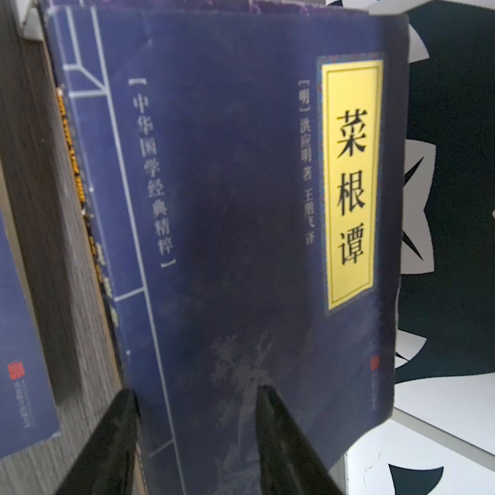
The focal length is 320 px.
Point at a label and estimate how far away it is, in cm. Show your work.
Location: (351, 82)
Endpoints: (352, 62), (352, 297)
Apparent size = 297 - 62 = 235 px
Real size ≈ 9.1 cm
Distance from the camera = focal length × real size / apparent size = 320 × 9.1 / 235 = 12.4 cm
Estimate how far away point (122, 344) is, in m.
0.09
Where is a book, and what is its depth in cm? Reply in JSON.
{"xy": [233, 105], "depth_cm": 9.8}
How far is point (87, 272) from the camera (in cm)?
16.1
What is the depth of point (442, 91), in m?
0.25
